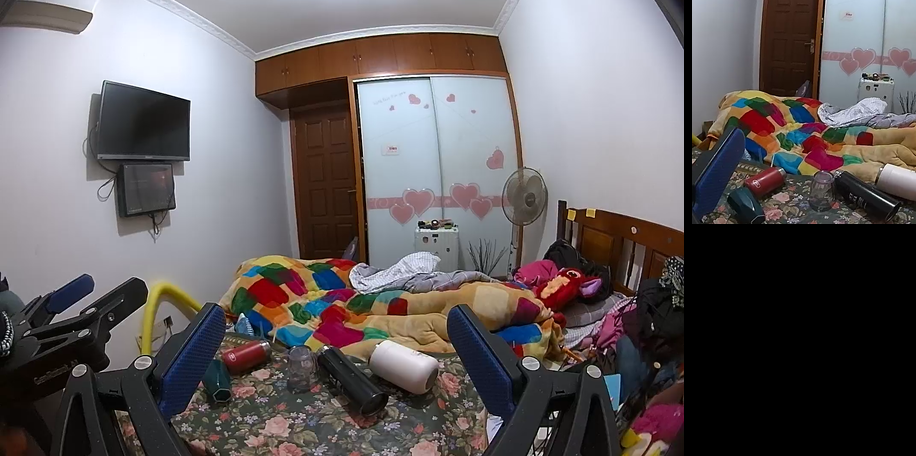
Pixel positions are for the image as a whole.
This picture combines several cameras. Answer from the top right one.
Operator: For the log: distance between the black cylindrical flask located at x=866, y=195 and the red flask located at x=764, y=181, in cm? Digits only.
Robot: 26.6
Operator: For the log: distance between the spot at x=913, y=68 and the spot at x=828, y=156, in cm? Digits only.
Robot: 183.8
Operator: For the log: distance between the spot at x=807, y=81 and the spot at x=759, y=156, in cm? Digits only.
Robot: 212.9
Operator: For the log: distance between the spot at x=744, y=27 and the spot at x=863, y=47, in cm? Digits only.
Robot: 157.7
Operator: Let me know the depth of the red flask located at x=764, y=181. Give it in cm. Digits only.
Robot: 55.2
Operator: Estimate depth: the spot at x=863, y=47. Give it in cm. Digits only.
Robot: 221.7
